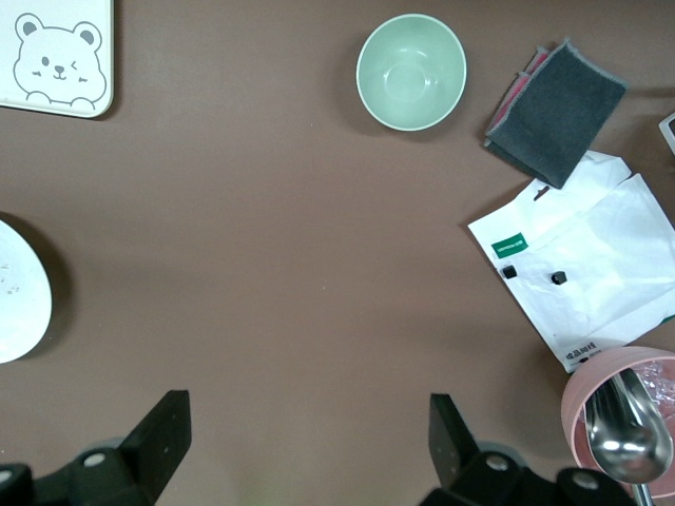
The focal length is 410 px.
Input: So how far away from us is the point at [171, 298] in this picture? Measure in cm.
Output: Depth: 57.4 centimetres.
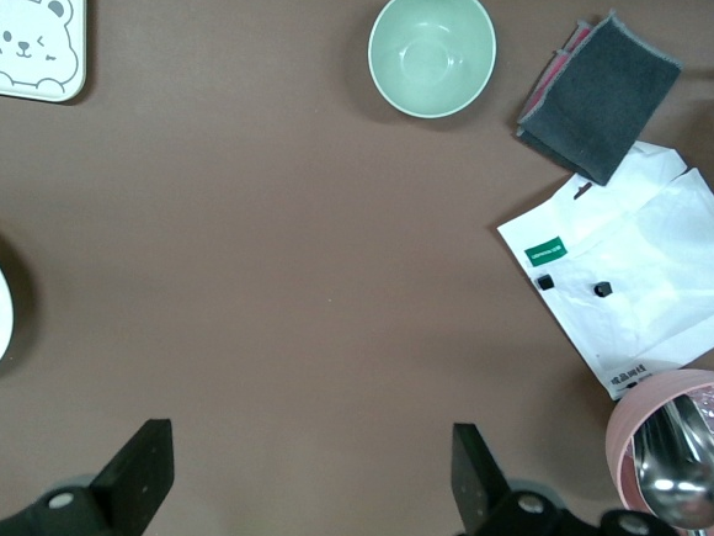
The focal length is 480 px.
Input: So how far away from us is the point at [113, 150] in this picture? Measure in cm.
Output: Depth: 52.6 centimetres.
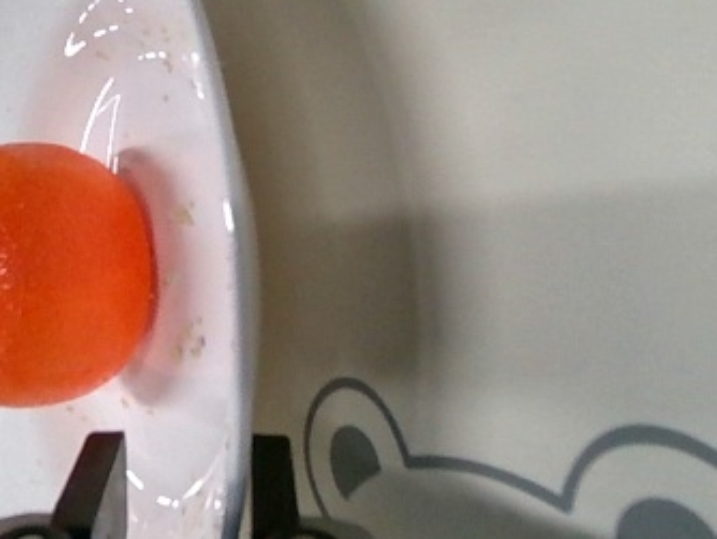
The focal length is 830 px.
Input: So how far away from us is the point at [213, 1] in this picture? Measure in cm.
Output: Depth: 20.5 centimetres.
